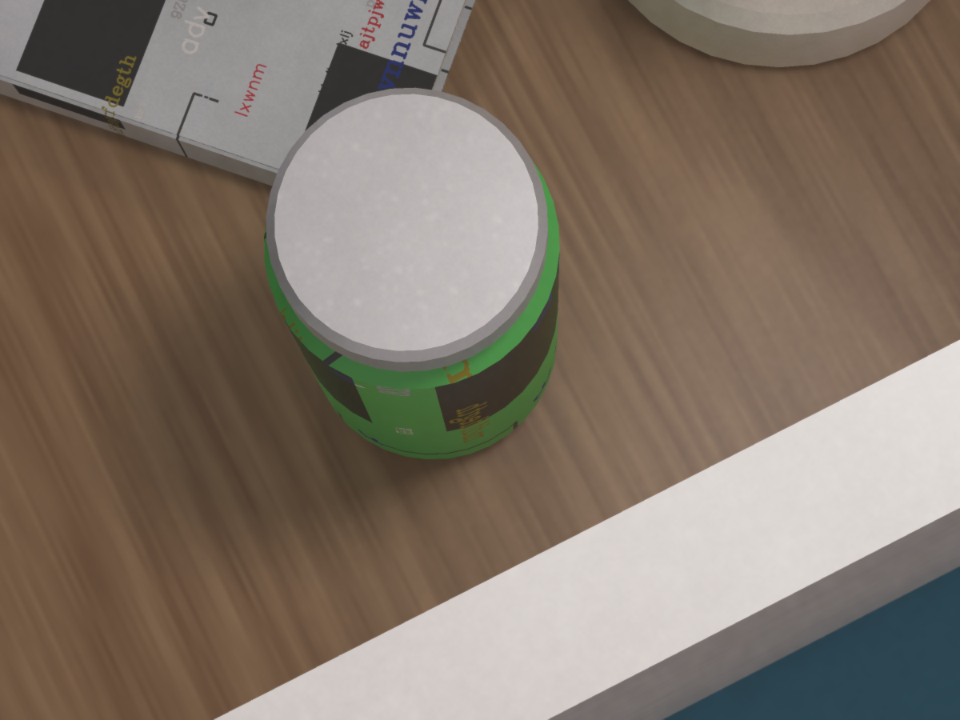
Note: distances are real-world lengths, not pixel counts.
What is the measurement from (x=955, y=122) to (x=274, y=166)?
182 mm

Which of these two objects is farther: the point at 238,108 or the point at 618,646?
the point at 238,108

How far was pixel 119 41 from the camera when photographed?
613 millimetres

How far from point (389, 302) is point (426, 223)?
0.061ft

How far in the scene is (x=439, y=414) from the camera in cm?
53.3

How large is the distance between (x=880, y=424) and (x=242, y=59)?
1.088ft

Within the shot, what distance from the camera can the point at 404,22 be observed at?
612 millimetres

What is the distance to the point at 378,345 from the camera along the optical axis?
48.1cm

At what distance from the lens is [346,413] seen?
57.6 cm

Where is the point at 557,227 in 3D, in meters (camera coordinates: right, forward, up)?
(0.017, 0.504, 0.029)

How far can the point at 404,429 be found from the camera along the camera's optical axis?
556 mm

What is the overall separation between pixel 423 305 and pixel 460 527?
0.135 meters

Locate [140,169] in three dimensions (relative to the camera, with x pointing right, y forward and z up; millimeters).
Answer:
(-91, 626, 51)

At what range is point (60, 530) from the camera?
0.608m

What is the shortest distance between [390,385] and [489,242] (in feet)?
0.129

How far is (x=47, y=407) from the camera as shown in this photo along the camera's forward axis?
614mm

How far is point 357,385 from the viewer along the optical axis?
0.508 m

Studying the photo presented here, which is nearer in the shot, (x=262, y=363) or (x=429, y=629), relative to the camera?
(x=429, y=629)

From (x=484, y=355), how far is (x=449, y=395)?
0.75 inches

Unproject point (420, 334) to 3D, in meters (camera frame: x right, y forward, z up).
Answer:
(-0.012, 0.481, 0.005)
